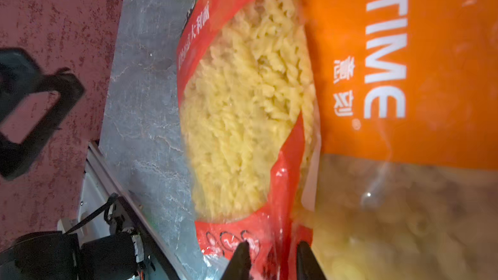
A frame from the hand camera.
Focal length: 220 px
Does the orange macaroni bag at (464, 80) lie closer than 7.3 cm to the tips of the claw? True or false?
False.

